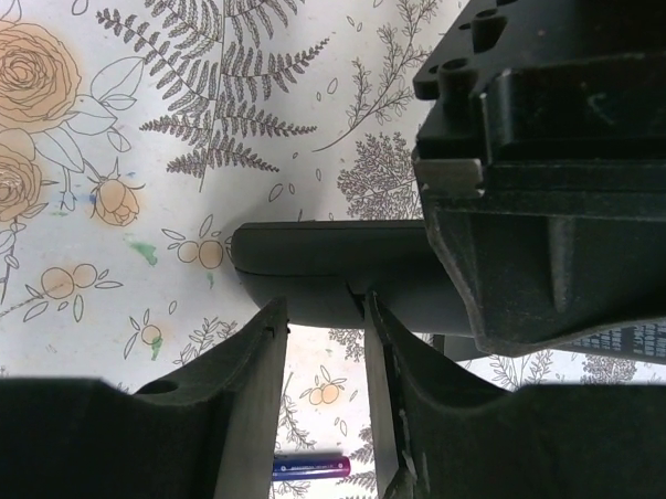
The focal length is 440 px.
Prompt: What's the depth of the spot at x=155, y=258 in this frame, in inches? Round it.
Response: Close to 7 in.

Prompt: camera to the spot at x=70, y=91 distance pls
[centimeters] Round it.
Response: Somewhere near 17 cm.

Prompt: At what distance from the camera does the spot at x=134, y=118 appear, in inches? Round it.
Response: Around 7 in.

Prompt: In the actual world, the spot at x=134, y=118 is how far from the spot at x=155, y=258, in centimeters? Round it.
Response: They're about 6 cm apart.

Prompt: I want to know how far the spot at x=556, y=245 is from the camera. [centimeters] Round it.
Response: Roughly 9 cm from the viewpoint.

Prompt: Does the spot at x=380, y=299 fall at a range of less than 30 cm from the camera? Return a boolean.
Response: True

